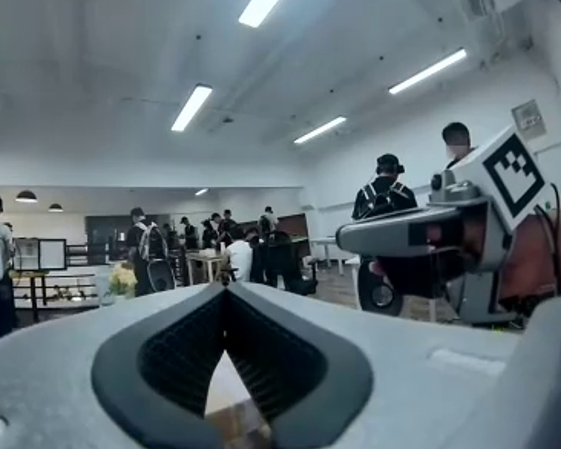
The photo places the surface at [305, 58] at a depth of 2.94 meters.
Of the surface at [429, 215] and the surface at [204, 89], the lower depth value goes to the surface at [429, 215].
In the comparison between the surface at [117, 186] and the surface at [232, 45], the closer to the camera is the surface at [232, 45].
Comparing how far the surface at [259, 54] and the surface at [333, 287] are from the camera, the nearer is the surface at [259, 54].
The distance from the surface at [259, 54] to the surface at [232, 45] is 0.44 meters.
